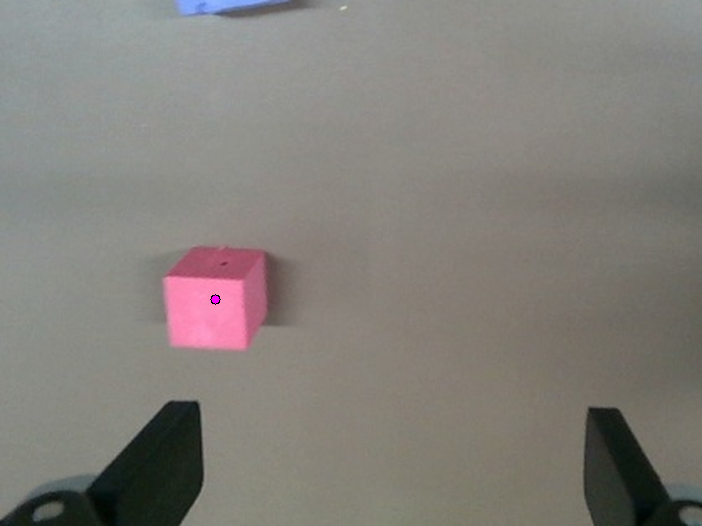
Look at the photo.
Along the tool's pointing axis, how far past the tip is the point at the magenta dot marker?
approximately 321mm
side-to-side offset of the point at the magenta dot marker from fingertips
left: 155mm
